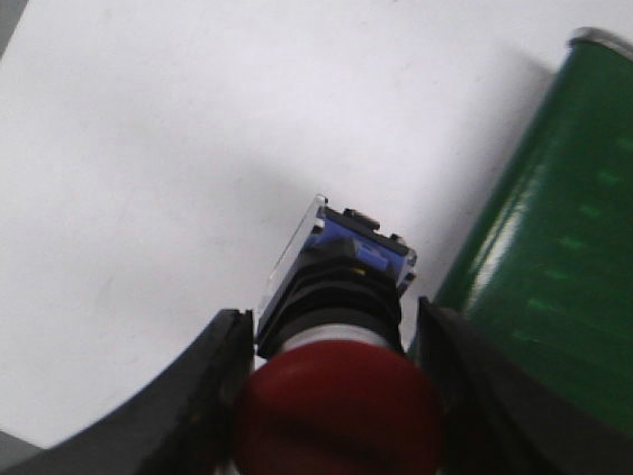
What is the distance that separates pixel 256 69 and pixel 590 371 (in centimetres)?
21.0

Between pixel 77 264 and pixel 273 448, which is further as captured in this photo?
pixel 77 264

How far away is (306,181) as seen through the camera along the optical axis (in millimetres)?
290

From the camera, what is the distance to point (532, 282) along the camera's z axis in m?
0.229

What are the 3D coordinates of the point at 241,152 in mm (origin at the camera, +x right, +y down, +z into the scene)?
(-39, -44, 287)

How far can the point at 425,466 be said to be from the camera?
0.314ft

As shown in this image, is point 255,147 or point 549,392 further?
point 255,147

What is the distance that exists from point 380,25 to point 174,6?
103 mm

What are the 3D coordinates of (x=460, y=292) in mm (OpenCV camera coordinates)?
(60, 23, 230)

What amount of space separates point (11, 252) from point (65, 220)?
0.103ft

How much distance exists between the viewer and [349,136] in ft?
0.944

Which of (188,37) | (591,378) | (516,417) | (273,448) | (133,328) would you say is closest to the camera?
(516,417)

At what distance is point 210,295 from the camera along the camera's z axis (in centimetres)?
29.7

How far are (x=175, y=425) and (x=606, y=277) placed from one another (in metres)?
0.210

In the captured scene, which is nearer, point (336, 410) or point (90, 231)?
point (336, 410)

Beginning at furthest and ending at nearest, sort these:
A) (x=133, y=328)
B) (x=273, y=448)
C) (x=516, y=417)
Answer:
(x=133, y=328) → (x=273, y=448) → (x=516, y=417)

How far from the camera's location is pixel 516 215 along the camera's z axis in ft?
0.740

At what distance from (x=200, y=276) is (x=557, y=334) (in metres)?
0.176

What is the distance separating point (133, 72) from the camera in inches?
10.96

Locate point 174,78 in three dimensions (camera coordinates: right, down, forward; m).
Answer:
(-0.072, -0.081, 0.280)

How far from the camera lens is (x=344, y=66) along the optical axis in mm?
282

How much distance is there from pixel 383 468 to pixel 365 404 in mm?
12

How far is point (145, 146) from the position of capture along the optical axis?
0.284 meters
